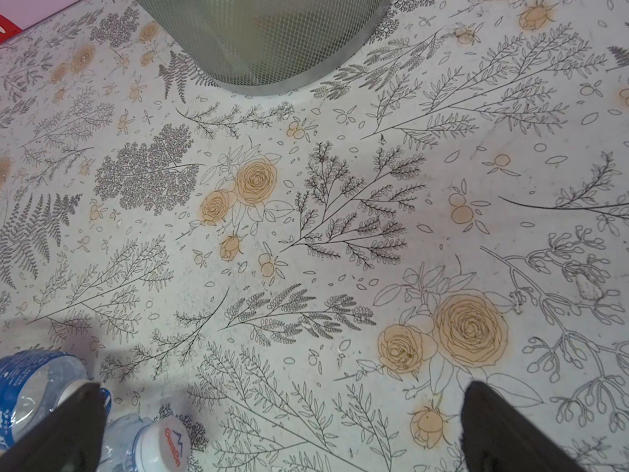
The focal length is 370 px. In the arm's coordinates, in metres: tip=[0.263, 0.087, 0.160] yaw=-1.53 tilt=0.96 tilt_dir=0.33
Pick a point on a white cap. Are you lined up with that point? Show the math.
White cap: pixel (164, 444)
Spot straight below the gripper: (378, 395)
Gap right in the picture ~ -0.125 m
Gap up in the picture ~ -0.026 m
Picture right, in the arm's axes = (cos(yaw), sin(yaw)) = (cos(-1.53), sin(-1.53)) = (0.041, -0.999)
Picture up, in the arm's axes = (-sin(yaw), cos(yaw)) = (0.999, 0.041)
Move = gap right * picture right + gap up * picture up = -0.125 * (0.041, -0.999) + (-0.026) * (0.999, 0.041) = (-0.031, 0.124) m
Goal = tip + move = (0.263, 0.087) + (-0.031, 0.124) = (0.232, 0.211) m
Length of the move = sqrt((-0.031)**2 + 0.124**2) = 0.128 m
Lined up (within 0.02 m)? 0.128 >= 0.02, so no
